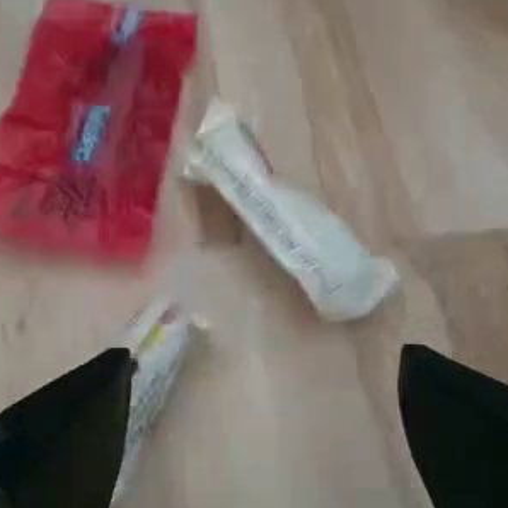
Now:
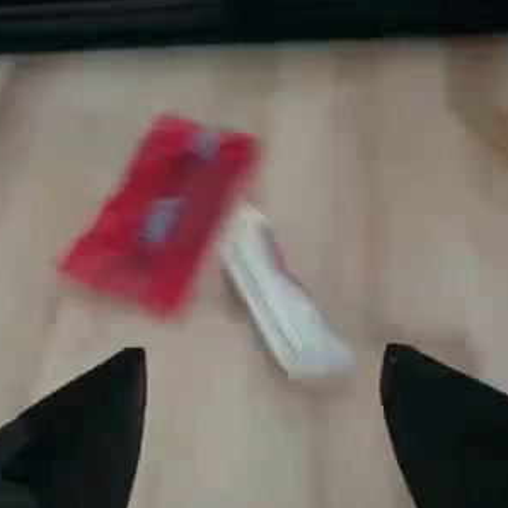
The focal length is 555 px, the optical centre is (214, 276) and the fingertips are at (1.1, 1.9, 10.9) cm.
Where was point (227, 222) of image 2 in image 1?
[182, 127]
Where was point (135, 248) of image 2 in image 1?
[60, 176]
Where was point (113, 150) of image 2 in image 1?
out of view
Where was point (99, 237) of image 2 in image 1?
[7, 168]
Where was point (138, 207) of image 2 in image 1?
[52, 123]
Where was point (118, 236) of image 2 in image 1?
[31, 164]
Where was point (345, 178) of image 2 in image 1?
[317, 59]
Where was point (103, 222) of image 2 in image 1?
[7, 147]
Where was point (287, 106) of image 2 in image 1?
out of view
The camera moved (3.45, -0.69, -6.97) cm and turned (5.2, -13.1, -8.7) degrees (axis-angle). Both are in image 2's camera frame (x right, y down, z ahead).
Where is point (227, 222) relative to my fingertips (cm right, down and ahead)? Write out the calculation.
In image 1: (182, 127)
Lens distortion: small
With the camera's turn undone = (182, 127) rotated by (-5.2, 13.1, 8.7) degrees = (328, 184)
Parallax in x = 328 - 227 = 101 px
Pixels from centre = 328 - 214 = 114 px
Depth = (focal length × move right - pixels from centre × move ahead) / parallax = (555 × 3.45 - 114 × (-6.97)) / 101 = (1914.75 - (-794.58)) / 101 = 2709.33 / 101 = 26.8 cm
Right of the camera = (x - centre x) × depth / focal length = (227 - 214) × 26.8 / 555 = 0.6 cm
Down from the camera = (y - centre y) × depth / focal length = (222 - 276) × 26.8 / 555 = -2.6 cm
Offset = (right, down, depth) - fingertips = (0.6, -2.6, 26.8) - (1.1, 1.9, 10.9) = (-0.5, -4.5, 15.9) cm
Is that point where the fingertips would close? no
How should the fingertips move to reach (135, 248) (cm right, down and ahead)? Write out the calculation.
In image 1: (60, 176)
Lens distortion: small
With the camera's turn undone = (60, 176) rotated by (-5.2, 13.1, 8.7) degrees = (204, 218)
Parallax in x = 204 - 135 = 69 px
Pixels from centre = 204 - 214 = -10 px
Depth = (focal length × move right - pixels from centre × move ahead) / parallax = (555 × 3.45 - (-10) × (-6.97)) / 69 = (1914.75 - 69.7) / 69 = 1845.05 / 69 = 26.7 cm
Right of the camera = (x - centre x) × depth / focal length = (135 - 214) × 26.7 / 555 = -3.8 cm
Down from the camera = (y - centre y) × depth / focal length = (248 - 276) × 26.7 / 555 = -1.3 cm
Offset = (right, down, depth) - fingertips = (-3.8, -1.3, 26.7) - (1.1, 1.9, 10.9) = (-4.9, -3.2, 15.8) cm
Is that point where the fingertips would close? no
